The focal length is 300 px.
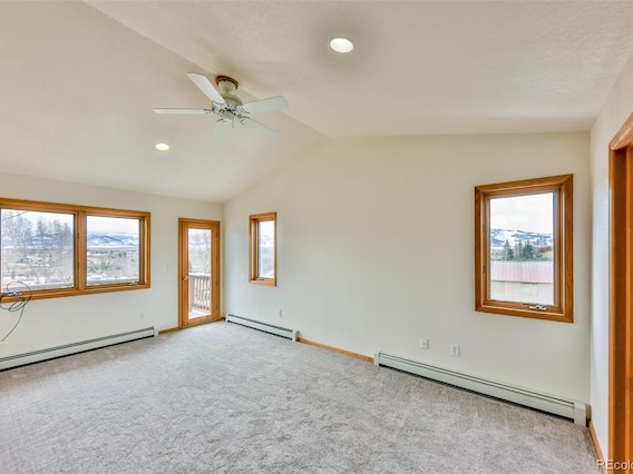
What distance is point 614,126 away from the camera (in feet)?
6.23

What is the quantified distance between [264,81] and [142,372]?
139 inches

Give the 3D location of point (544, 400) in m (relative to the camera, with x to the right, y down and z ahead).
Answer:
(2.07, 1.48, 2.75)

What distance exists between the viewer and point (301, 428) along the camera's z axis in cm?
249

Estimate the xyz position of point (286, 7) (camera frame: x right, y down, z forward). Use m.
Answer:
(-0.15, -1.18, 1.53)

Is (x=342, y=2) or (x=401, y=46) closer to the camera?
(x=342, y=2)

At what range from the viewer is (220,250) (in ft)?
20.1

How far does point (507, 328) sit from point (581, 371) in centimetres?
60

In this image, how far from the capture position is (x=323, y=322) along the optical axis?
446 centimetres

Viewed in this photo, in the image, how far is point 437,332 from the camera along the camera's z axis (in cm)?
343

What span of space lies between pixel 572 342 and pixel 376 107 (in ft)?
8.96

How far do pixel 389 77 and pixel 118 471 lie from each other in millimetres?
3275

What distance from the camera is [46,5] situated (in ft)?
6.07

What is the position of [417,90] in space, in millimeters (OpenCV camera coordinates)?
(751, -1095, 2240)

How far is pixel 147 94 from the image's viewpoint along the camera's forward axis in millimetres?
2791

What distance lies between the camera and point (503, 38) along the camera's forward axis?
151 cm

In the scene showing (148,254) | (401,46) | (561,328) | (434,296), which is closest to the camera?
(401,46)

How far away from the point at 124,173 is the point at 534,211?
199 inches

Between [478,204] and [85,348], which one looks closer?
[478,204]

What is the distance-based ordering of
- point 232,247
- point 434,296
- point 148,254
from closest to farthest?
point 434,296 < point 148,254 < point 232,247

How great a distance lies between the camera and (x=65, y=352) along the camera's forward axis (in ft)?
13.3

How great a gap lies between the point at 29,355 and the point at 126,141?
3011 millimetres

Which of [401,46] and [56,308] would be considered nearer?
[401,46]
